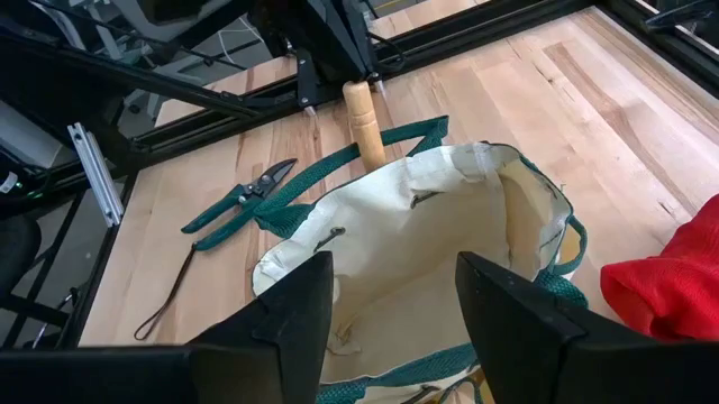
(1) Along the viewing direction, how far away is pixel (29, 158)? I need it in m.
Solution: About 2.57 metres from the camera.
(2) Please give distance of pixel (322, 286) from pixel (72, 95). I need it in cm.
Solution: 60 centimetres
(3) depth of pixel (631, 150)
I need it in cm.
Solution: 35 centimetres.
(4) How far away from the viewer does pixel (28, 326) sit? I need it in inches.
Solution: I'd estimate 64 inches.
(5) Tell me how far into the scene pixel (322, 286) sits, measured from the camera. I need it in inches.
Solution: Looks like 3 inches.
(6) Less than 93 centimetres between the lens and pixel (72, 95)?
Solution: Yes
